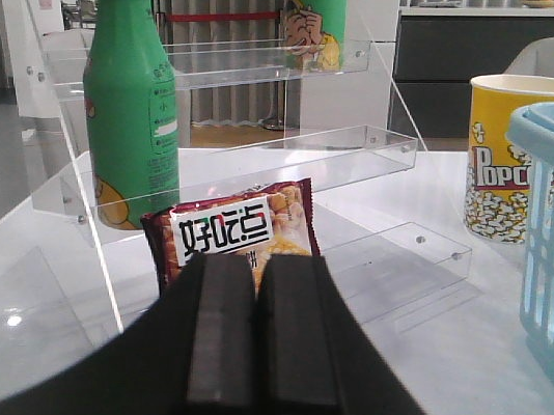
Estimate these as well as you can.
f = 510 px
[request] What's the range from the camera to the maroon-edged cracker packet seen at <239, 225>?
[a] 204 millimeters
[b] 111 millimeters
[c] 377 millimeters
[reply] c
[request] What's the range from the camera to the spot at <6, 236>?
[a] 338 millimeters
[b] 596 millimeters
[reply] b
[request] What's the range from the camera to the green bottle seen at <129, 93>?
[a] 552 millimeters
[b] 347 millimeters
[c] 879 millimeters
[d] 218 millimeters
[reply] b
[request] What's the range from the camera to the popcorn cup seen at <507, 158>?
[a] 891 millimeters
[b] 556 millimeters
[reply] b
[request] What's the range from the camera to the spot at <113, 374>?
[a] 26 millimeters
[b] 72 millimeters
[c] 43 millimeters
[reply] b
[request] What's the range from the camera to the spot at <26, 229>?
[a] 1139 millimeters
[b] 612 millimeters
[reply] b
